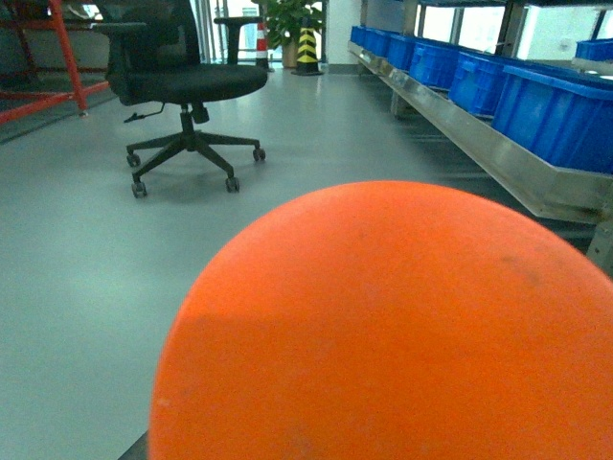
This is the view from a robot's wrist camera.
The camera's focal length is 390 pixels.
camera range to the capacitor @ (382,325) - 69 millimetres
distance from the capacitor @ (382,325) to point (424,386) - 12 millimetres
3D dist point (509,327) to point (107,30) - 1563 millimetres
